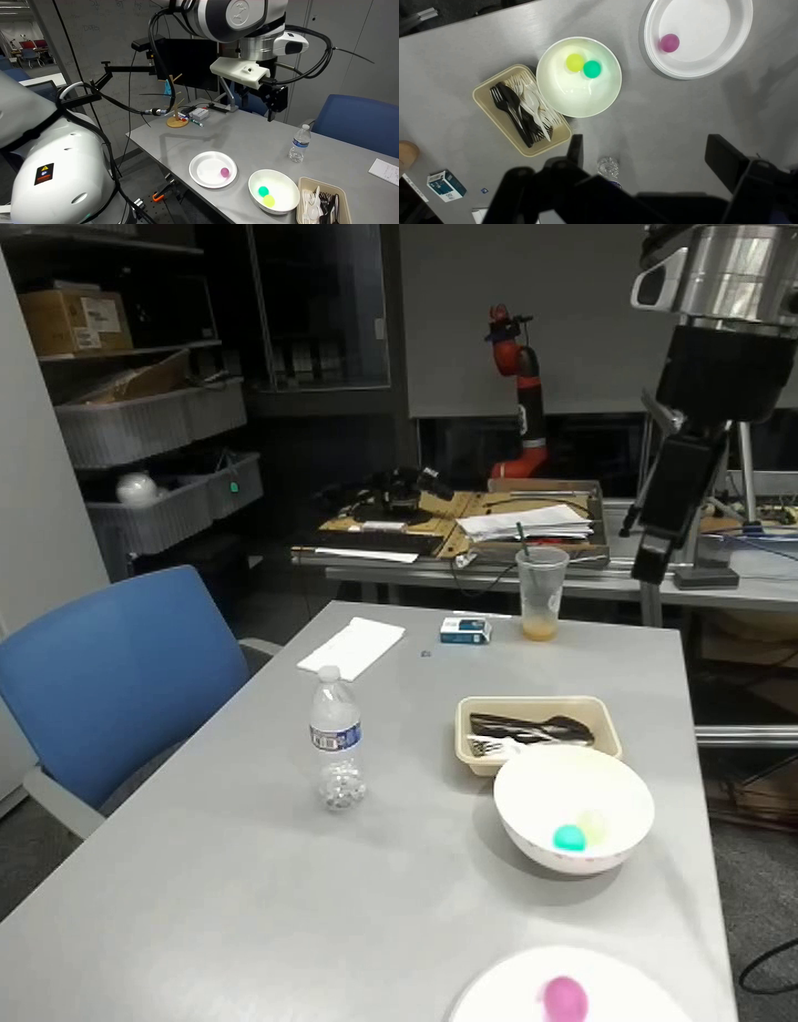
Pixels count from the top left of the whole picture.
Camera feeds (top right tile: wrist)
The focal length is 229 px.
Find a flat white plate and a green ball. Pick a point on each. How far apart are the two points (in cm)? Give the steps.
Flat white plate: pixel (689, 74), depth ≈ 53.6 cm
Green ball: pixel (592, 69), depth ≈ 49.8 cm
Offset in the image plane ≈ 22.6 cm
Depth offset = 53.6 - 49.8 = 3.8 cm
Straight-line distance = sqrt(offset in the image plane^2 + depth offset^2) = sqrt(22.6^2 + 3.8^2) = 22.9 cm
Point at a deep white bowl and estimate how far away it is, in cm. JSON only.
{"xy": [580, 105], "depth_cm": 53.5}
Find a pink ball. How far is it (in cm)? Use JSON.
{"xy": [669, 43], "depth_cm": 48.6}
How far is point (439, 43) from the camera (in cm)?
49.8
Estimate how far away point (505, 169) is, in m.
0.68
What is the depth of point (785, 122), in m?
0.64
